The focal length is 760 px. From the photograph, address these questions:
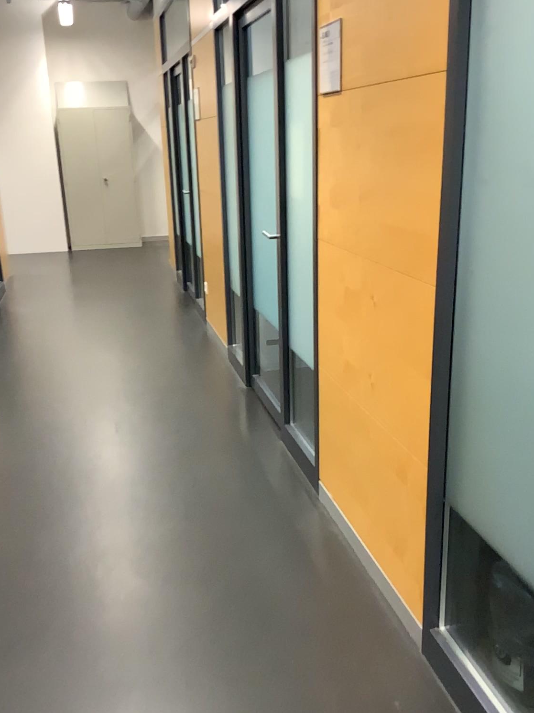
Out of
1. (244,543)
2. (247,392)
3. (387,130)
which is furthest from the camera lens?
(247,392)

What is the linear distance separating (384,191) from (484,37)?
58cm

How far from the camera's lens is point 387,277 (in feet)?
7.35

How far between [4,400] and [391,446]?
9.62 feet

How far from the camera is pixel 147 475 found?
344cm

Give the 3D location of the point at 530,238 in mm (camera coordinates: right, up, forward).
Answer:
(519, 231, 1520)

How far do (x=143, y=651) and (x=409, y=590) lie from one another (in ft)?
2.66

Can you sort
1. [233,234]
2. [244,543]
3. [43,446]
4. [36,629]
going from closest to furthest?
[36,629]
[244,543]
[43,446]
[233,234]

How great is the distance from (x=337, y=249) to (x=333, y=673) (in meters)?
1.31

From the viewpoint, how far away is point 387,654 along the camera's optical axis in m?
2.21

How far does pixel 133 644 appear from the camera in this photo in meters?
2.26

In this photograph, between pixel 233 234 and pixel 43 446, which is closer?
pixel 43 446

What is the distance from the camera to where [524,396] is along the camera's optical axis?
5.19 ft

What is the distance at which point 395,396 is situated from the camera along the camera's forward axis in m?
2.23

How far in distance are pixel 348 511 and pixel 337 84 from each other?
147 cm

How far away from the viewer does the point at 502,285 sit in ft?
5.45

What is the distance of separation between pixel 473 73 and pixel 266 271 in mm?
2439

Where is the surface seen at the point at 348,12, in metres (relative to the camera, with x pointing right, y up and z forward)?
(0.24, 1.02, 2.31)

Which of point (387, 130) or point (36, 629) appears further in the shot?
point (36, 629)

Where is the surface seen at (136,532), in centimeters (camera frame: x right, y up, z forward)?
(-51, -69, 293)

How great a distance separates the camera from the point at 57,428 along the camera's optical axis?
403 cm

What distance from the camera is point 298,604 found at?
2.46 m
